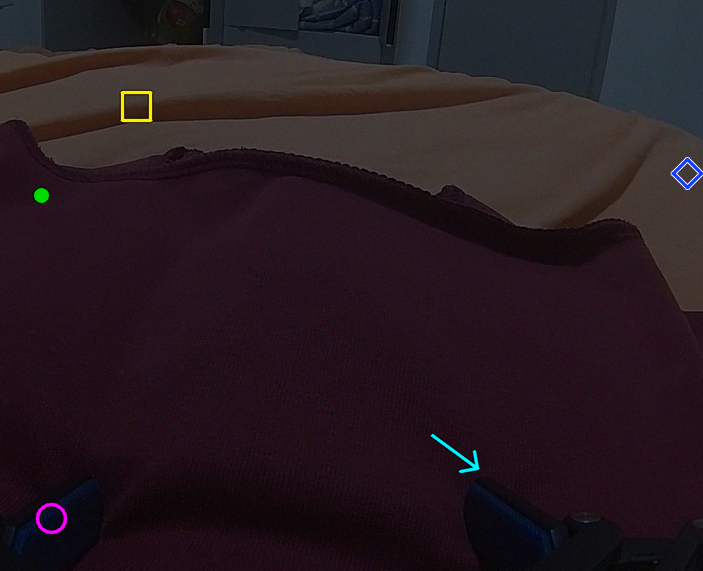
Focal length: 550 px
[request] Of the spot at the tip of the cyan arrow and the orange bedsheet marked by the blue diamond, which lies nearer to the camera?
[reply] The spot at the tip of the cyan arrow.
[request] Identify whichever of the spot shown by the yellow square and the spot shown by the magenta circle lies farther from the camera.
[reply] The spot shown by the yellow square.
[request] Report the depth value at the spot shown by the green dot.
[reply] 27.2 centimeters.
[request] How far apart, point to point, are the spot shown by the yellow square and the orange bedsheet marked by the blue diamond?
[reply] 56.7 centimeters.
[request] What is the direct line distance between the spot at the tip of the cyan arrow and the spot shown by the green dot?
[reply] 25.7 centimeters.
